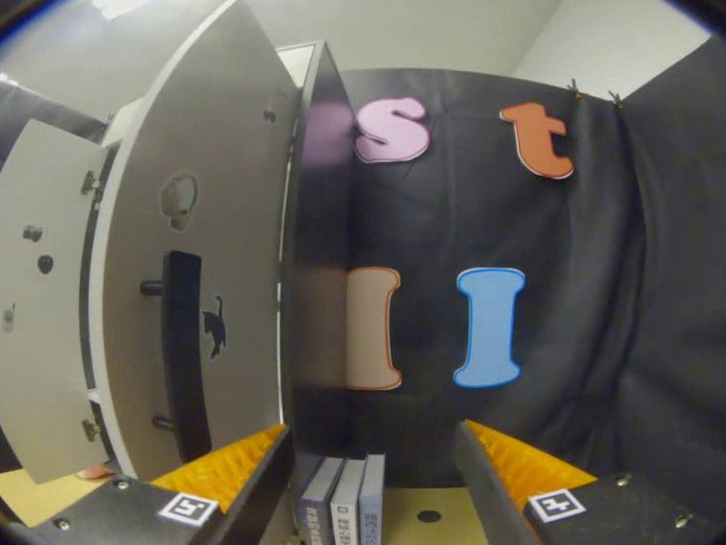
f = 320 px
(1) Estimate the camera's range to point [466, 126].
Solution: 732 mm
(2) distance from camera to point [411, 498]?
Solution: 652 mm
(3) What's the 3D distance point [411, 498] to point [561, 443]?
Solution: 465 mm
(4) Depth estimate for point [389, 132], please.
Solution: 756 mm
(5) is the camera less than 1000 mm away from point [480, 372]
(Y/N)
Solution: Y
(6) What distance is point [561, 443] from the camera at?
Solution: 640 mm
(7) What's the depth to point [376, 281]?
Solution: 736 mm
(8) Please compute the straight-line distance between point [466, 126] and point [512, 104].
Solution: 192 mm
